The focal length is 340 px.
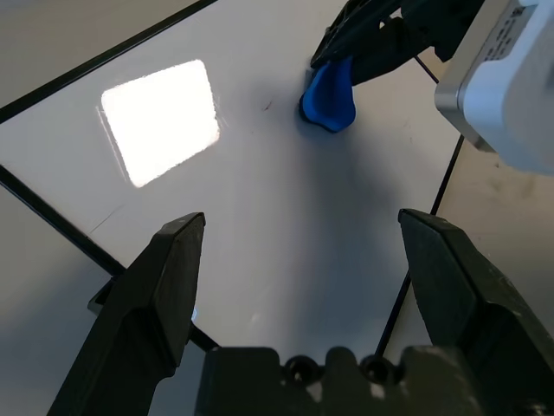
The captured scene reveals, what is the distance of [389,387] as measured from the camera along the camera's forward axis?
0.058 meters

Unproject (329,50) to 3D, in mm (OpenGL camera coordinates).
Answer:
(32, 97, -208)

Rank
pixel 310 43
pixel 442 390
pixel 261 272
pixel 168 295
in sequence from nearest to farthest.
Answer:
1. pixel 442 390
2. pixel 168 295
3. pixel 261 272
4. pixel 310 43

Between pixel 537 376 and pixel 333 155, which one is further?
pixel 333 155

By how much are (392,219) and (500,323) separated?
0.527 ft

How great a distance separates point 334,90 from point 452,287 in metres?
0.156

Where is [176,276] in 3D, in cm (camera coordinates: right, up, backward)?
(-2.7, -1.8, -9.1)

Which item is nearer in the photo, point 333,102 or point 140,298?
point 140,298

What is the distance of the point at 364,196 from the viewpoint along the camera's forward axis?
0.225m

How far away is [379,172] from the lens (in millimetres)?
238

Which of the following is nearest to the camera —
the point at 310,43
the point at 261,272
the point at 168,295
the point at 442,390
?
the point at 442,390

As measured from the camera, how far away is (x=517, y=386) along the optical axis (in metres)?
0.070

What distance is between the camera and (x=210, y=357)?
0.065 meters

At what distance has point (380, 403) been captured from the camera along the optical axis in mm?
56

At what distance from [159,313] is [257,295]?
98 millimetres

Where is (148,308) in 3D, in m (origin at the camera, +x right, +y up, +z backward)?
(-0.028, -0.021, -0.073)

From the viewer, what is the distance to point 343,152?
0.751ft

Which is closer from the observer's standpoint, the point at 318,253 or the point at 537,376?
the point at 537,376

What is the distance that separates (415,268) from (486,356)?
0.111ft

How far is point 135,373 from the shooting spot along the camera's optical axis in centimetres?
7.3

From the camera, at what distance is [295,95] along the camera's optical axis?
0.225 m

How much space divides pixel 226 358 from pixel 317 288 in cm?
13.0

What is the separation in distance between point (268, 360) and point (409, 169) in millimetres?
221
